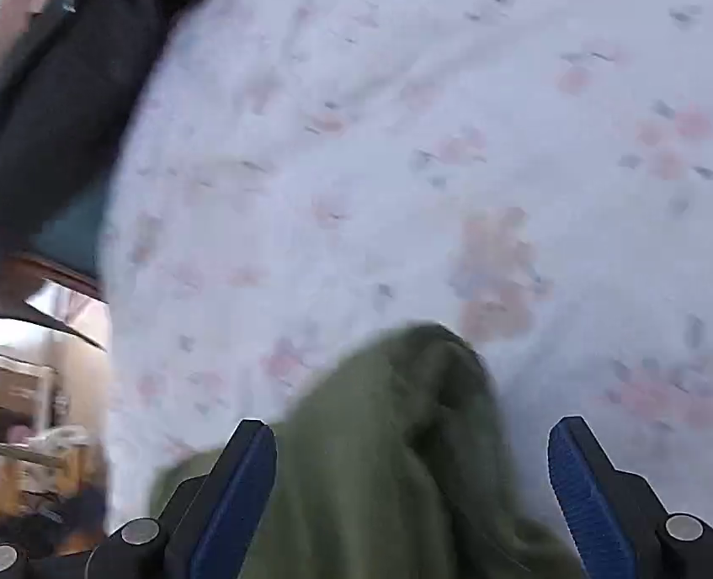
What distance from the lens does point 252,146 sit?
462mm

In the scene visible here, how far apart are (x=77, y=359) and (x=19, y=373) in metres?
0.315

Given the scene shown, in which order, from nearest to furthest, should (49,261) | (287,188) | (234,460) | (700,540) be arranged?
(700,540)
(234,460)
(287,188)
(49,261)

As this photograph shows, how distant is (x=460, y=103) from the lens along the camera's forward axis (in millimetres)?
311

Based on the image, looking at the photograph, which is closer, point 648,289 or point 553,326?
point 648,289

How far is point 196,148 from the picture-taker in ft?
1.747

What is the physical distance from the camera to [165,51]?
0.737 meters

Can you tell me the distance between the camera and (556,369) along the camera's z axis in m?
0.221

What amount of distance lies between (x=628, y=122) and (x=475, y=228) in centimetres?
10.1

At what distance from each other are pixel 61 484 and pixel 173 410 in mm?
1379

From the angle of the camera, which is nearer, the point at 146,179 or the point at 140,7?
the point at 146,179

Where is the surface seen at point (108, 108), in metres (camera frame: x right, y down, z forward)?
(-0.350, -0.249, 0.632)

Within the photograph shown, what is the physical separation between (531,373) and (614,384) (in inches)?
1.64

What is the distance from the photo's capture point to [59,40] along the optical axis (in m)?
0.617

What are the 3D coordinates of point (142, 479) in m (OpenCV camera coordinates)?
(-0.197, 0.169, 0.421)

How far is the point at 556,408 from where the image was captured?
0.214 meters

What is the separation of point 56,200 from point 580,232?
580 mm

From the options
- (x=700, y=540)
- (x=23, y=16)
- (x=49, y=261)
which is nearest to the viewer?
(x=700, y=540)

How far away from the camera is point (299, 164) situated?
0.411 m

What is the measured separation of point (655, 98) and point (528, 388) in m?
0.159

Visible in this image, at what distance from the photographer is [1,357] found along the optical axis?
1.914m

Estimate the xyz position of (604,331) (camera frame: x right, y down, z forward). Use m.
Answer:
(0.108, 0.019, 0.208)

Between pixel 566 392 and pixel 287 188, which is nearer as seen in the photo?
pixel 566 392
